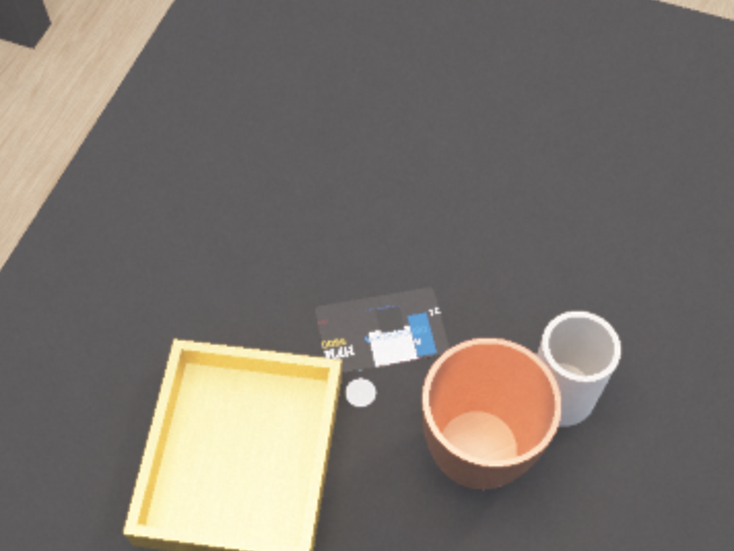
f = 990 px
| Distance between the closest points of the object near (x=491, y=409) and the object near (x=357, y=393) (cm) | 4.8 |
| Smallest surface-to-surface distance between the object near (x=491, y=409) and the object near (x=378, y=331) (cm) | 4.5 |
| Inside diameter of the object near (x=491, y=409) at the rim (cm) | 7.4 |
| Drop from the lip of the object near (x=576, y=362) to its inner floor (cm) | 6.7 |
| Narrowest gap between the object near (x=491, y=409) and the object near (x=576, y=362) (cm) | 0.8 |
